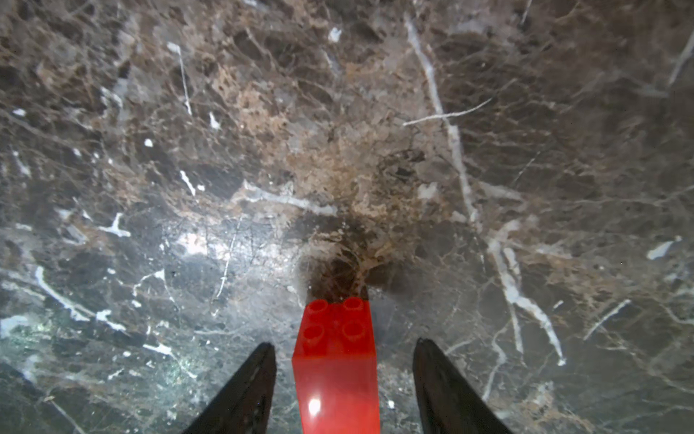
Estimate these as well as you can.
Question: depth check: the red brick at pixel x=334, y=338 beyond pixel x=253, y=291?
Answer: nope

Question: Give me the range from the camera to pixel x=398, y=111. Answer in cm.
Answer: Somewhere near 9.9 cm.

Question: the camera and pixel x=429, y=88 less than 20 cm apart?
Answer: yep

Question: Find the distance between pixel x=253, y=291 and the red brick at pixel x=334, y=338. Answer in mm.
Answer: Somewhere around 48 mm.

